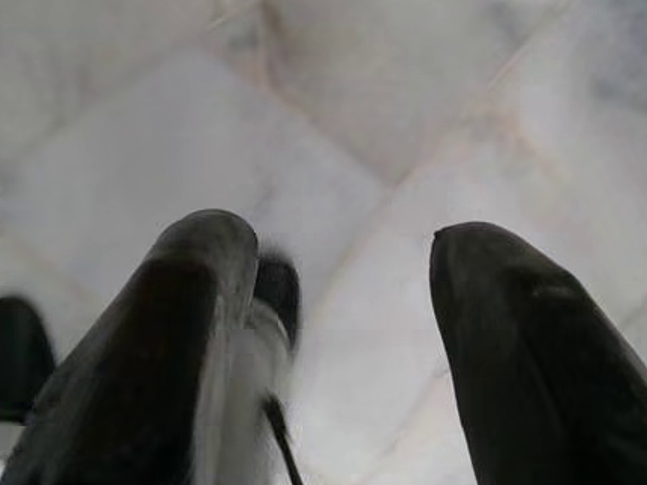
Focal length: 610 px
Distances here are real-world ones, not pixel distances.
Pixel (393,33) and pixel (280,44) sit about 0.119 m from each other.
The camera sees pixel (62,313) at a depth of 0.645 m.
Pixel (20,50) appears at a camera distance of 0.616 m.
